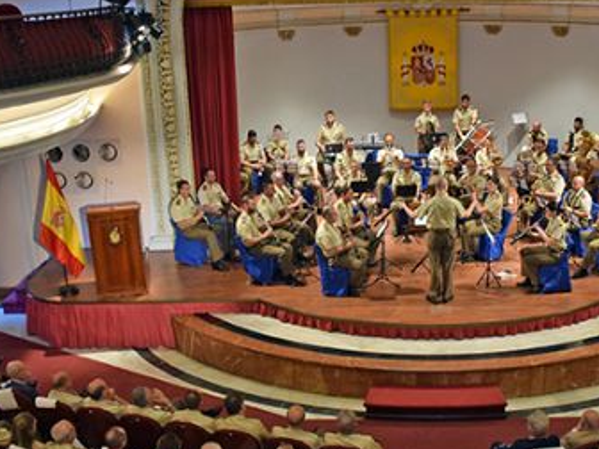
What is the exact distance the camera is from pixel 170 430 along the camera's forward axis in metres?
7.55

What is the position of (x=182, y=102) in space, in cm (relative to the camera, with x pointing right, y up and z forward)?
(-163, 171, 1400)

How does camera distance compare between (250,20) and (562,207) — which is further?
(250,20)

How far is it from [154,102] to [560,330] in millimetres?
6544

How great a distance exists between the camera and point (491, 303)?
36.1 feet

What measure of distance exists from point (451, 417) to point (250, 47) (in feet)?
32.2

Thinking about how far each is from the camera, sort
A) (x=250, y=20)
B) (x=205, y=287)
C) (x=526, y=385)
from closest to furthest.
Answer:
(x=526, y=385) < (x=205, y=287) < (x=250, y=20)

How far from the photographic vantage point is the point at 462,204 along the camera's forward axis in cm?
1274

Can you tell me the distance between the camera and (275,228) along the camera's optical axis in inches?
478

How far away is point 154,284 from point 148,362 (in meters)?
1.27

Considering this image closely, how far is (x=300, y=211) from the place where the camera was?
1281 cm

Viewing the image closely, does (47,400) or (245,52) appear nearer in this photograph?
(47,400)

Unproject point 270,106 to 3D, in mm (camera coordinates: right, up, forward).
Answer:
(-519, 2129, 17842)

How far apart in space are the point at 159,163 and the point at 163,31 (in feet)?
5.94

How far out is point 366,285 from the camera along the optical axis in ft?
38.2

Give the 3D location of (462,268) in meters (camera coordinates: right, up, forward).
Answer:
(2.08, -0.56, 12.41)

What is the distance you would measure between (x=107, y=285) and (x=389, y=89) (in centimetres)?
803

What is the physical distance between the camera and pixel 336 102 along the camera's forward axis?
1816 centimetres

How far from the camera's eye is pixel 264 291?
11819 mm

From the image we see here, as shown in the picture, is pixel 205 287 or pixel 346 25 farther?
pixel 346 25

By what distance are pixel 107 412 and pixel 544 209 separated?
676 cm

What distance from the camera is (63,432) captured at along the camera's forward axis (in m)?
7.29

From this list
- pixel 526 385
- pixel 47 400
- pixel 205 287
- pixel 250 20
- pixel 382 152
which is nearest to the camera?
pixel 47 400
